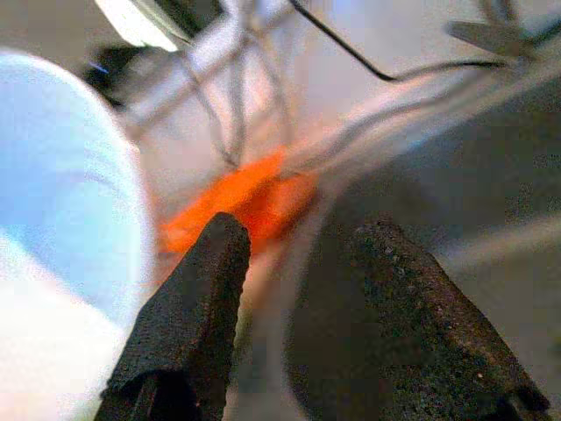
Q1. Do you think pixel (152, 131) or pixel (372, 21) is closer to the camera?
[A] pixel (152, 131)
[B] pixel (372, 21)
A1. [B] pixel (372, 21)

Q2. How far off is pixel (537, 90) from whoever took this picture?
[A] 34 cm
[B] 58 cm
[C] 20 cm
[D] 12 cm
A2. [A] 34 cm

Q3. Camera-to-pixel (405, 278) range?
[A] 7 cm
[B] 5 cm
A3. [A] 7 cm

Q4. From this vantage point, how far off is pixel (346, 141)?
[A] 49 cm
[B] 6 cm
[C] 24 cm
[D] 12 cm
A4. [A] 49 cm

Q5. From where this photo was taken, how far away is pixel (303, 55)?
[A] 370 cm
[B] 46 cm
[C] 93 cm
[D] 185 cm
A5. [B] 46 cm

Q6. what's the real distance pixel (346, 141) to pixel (212, 281)
[A] 68 cm
[B] 45 cm
A6. [B] 45 cm

Q7. what's the real distance pixel (372, 21) to pixel (405, 278)
[A] 44 cm
[B] 28 cm
A7. [A] 44 cm

Q8. Depth estimate for pixel (212, 281), please.
[A] 13 cm
[B] 7 cm
A8. [B] 7 cm

